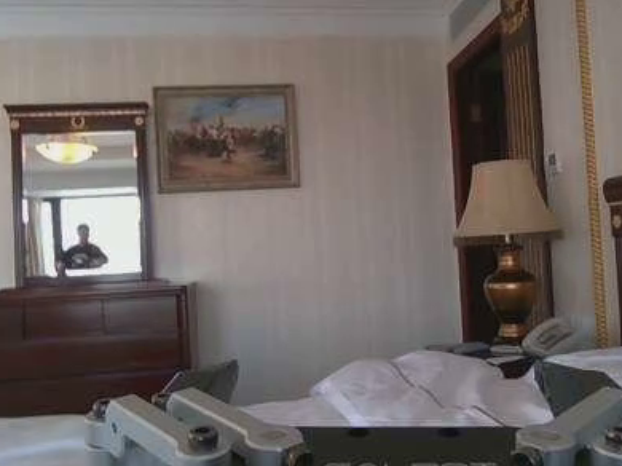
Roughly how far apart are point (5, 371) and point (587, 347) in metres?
2.542

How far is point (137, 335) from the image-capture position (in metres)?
3.051

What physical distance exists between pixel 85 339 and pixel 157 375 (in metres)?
0.375

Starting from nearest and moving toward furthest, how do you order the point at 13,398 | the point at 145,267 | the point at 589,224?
the point at 589,224 → the point at 13,398 → the point at 145,267

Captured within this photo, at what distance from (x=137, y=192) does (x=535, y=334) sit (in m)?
2.268

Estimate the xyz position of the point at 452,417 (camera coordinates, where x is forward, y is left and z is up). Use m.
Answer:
(1.144, -0.263, -0.343)

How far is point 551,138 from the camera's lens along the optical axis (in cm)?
246.1

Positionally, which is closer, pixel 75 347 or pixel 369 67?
pixel 75 347

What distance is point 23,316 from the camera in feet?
9.844

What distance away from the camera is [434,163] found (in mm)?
3695

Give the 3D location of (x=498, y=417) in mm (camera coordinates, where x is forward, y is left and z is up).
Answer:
(1076, -330, -325)

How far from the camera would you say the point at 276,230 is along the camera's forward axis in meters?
3.591

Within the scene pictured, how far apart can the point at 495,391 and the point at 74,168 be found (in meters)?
2.818

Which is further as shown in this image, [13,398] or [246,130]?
[246,130]

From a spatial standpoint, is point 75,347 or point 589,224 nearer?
point 589,224

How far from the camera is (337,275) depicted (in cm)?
361.0

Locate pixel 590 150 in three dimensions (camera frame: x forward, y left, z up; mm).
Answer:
(2148, -995, 292)

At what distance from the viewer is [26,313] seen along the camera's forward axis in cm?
300.2

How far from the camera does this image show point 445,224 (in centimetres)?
368.2

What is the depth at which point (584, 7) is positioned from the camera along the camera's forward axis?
7.066 ft

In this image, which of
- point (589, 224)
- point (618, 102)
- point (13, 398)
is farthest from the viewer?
point (13, 398)

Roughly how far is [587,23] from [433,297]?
1.902 meters

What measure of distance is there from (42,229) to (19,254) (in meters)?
0.172
